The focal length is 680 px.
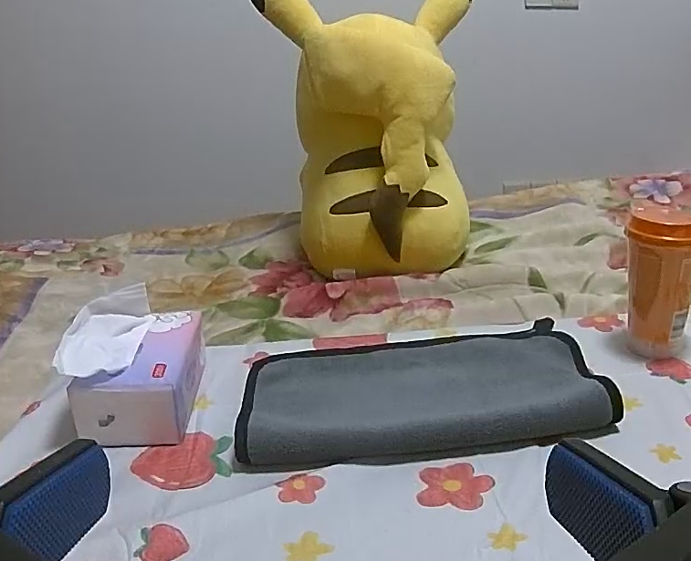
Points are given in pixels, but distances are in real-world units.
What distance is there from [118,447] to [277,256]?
1.810 ft

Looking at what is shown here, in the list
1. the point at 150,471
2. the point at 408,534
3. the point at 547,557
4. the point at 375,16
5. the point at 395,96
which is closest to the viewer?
the point at 547,557

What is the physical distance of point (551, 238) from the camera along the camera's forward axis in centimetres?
103.7

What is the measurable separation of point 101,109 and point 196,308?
1191mm

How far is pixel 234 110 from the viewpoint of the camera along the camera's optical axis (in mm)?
1866

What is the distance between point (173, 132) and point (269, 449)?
154.5 centimetres

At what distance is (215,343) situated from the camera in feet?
2.535

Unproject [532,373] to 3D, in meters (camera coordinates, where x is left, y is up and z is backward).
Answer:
(-0.165, -0.082, -0.581)

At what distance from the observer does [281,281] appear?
958 mm

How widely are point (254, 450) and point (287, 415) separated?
0.172 feet

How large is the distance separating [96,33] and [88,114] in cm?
23.9

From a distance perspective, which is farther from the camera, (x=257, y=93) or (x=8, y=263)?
(x=257, y=93)

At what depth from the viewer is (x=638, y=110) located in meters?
1.953

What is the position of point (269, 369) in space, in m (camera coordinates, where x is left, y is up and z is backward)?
(0.071, -0.084, -0.634)

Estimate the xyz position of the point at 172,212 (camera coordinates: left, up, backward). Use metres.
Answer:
(0.507, 0.200, -1.952)

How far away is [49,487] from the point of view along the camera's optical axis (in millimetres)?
108

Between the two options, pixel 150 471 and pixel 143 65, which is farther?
pixel 143 65

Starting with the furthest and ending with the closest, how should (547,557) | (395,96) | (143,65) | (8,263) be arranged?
1. (143,65)
2. (8,263)
3. (395,96)
4. (547,557)

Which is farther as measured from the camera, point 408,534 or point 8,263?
point 8,263

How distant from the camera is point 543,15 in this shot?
6.031 feet

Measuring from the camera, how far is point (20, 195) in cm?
188.8

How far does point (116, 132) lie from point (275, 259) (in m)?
1.060

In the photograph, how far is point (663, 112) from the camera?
1.959 meters
